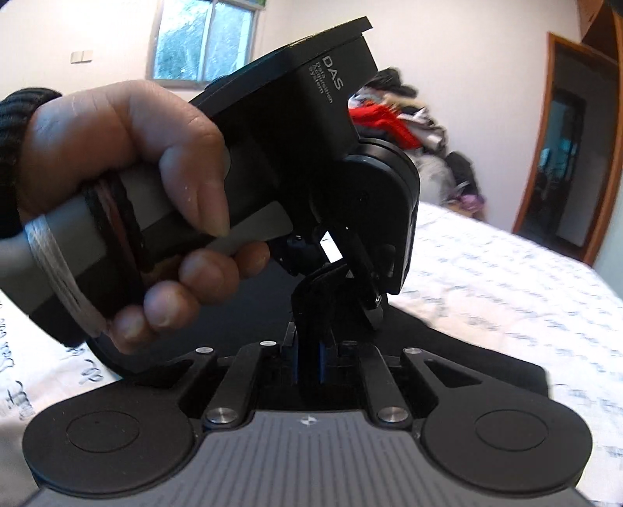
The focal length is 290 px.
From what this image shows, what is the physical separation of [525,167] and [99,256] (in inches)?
106.97

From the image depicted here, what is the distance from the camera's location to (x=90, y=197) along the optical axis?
77 mm

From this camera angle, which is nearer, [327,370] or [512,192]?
[327,370]

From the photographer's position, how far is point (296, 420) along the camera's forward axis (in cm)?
5.8

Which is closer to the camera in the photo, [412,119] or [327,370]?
[327,370]

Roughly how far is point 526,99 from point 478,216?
116.1 centimetres

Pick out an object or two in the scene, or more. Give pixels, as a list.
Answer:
- window [206,39]
- black pants [448,351]

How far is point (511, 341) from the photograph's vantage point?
0.225m

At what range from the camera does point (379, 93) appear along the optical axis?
1.956 metres

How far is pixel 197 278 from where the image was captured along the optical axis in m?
0.098

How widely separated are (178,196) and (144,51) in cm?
253.9

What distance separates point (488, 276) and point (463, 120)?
2334 millimetres

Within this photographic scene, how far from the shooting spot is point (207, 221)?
94 millimetres

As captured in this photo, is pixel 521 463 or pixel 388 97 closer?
pixel 521 463

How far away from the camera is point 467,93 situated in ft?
6.281

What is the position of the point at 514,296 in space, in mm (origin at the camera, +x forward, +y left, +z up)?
(301, -257, -43)

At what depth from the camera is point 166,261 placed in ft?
0.331

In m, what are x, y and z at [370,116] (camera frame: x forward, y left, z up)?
(1.815, -0.417, 1.000)
